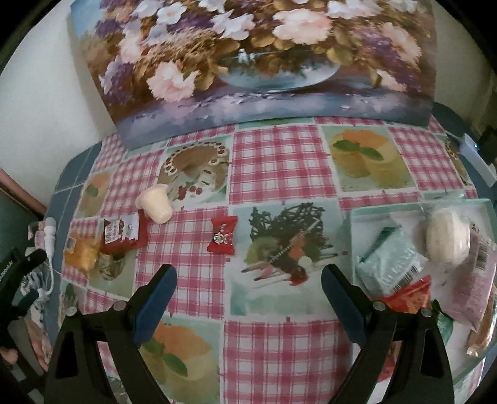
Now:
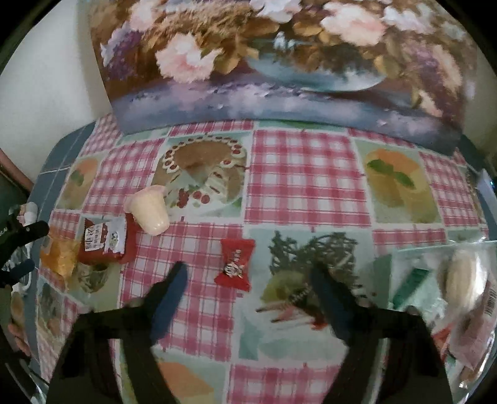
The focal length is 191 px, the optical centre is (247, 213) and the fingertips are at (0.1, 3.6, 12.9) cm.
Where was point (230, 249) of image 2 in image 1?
[218, 225]
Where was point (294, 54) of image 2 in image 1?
[256, 64]
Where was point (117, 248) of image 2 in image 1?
[132, 235]
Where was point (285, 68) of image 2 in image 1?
[251, 78]
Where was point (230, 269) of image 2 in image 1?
[217, 238]
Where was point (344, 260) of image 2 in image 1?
[313, 225]
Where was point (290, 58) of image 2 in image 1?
[254, 68]
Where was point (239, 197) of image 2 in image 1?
[224, 185]
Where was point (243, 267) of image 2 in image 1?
[227, 235]
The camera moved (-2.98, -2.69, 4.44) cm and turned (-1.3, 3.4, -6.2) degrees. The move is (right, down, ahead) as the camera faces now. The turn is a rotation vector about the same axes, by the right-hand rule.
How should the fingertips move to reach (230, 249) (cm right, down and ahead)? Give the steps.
Match in image 1: (218, 225)
Lens distortion: small
Corrected for the turn = (218, 225) rotated by (1.3, -3.4, 6.2) degrees = (205, 217)
Disparity in y = 217 - 249 = -32 px
Pixels from centre = 217 - 213 = 4 px
Depth = (focal length * move down - pixels from centre * move ahead) / disparity = (191 * (-2.69) - 4 * 4.44) / (-32) = (-513.79 - 17.76) / (-32) = -531.55 / (-32) = 16.6 cm
Right of the camera = (x - centre x) * depth / focal length = (230 - 247) * 16.6 / 191 = -1.5 cm
Down from the camera = (y - centre y) * depth / focal length = (249 - 213) * 16.6 / 191 = 3.1 cm
Offset = (right, down, depth) - fingertips = (-1.5, 3.1, 16.6) - (0.1, 3.6, 12.9) = (-1.6, -0.5, 3.7) cm
Is that point where the fingertips would close? no
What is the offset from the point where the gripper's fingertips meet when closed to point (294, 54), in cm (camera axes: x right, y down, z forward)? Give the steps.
Match in image 1: (256, 64)
Lens distortion: too large to triangulate
Estimated depth ~ 15.4 cm
Right of the camera ~ 5.2 cm
Down from the camera ~ -17.9 cm
Offset = (right, down, depth) - fingertips = (5.2, -17.9, 15.4) - (0.1, 3.6, 12.9) = (5.1, -21.5, 2.5) cm
Is that point where the fingertips would close? no
